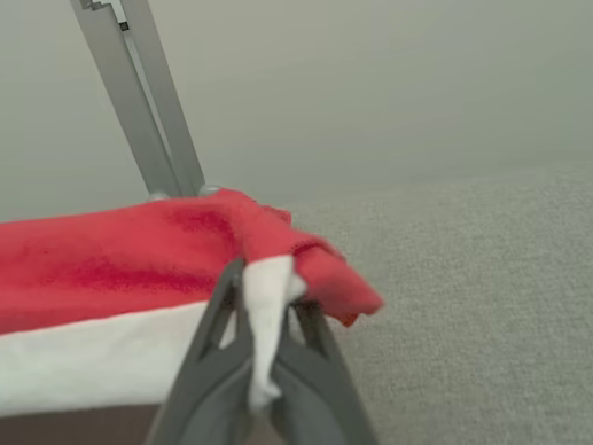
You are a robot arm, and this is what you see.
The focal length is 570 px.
Tell me how far into the scene point (x=372, y=115) sits, measured from the camera. (in centimeters)
Somewhere near 63.0 cm.
Tell me how far into the scene point (x=43, y=169) sits, measured from the camera. (in centimeters)
Somewhere near 68.8 cm.
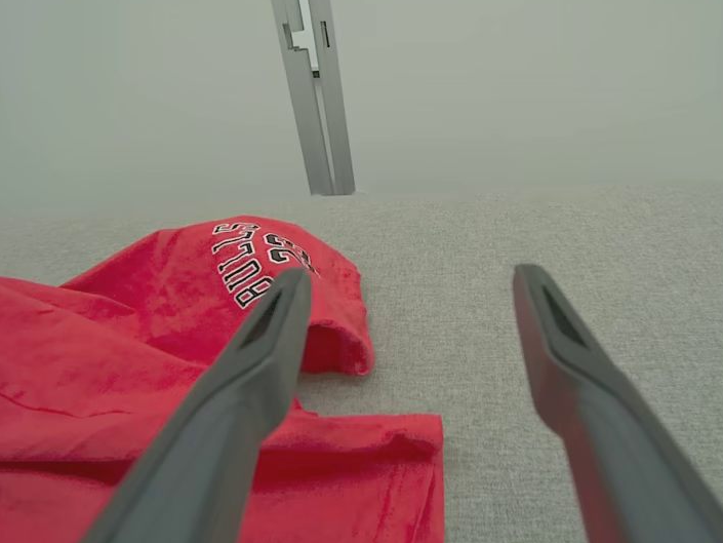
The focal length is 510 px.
Tell me how far into the scene point (x=355, y=295) sits, measured from the camera. (in centimeters)
Somewhere near 30.9 cm.
Tell me how far into the scene point (x=4, y=16) sits, measured from the camera. (in centimeters)
Somewhere near 75.5 cm.
